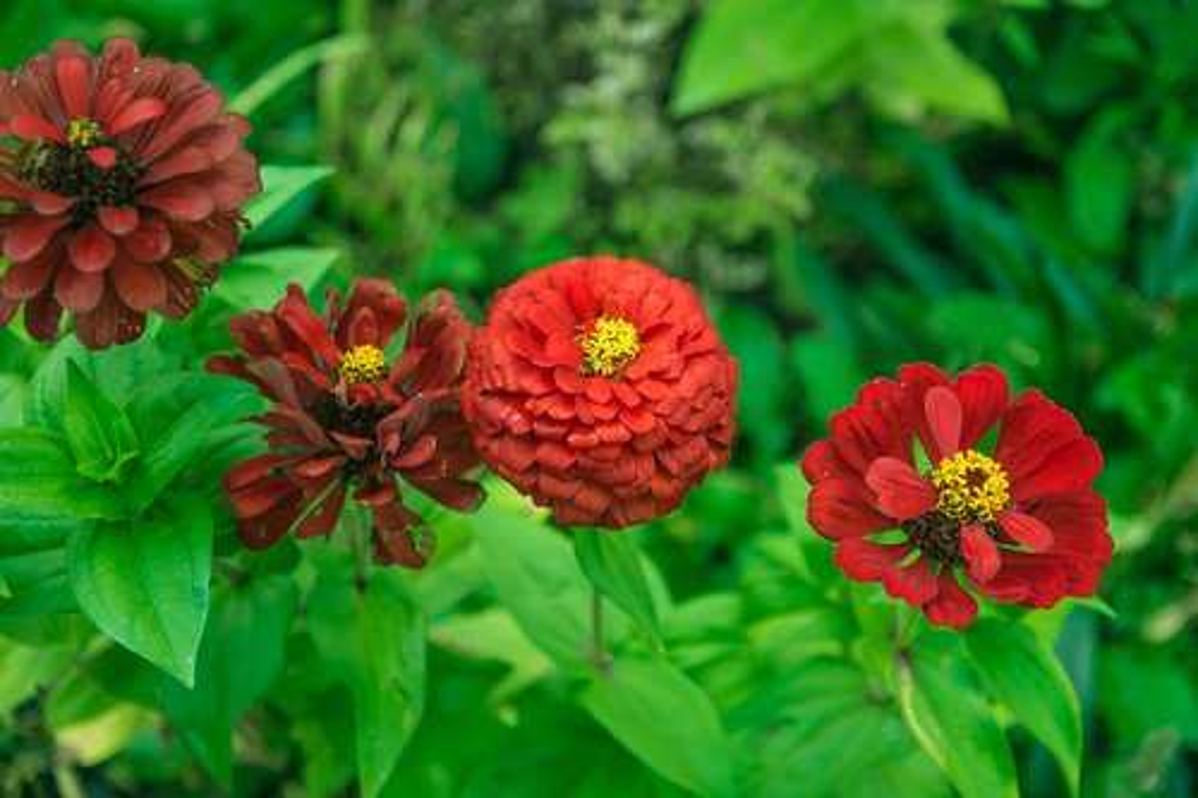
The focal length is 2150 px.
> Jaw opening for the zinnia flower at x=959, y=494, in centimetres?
7.0cm
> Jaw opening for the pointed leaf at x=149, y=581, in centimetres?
3.1cm
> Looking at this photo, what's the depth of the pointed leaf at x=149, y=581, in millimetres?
488mm
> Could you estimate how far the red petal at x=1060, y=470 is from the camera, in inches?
18.9in
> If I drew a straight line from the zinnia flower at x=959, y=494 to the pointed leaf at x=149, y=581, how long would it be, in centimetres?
18.4cm
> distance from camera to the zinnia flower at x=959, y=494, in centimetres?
48.2cm
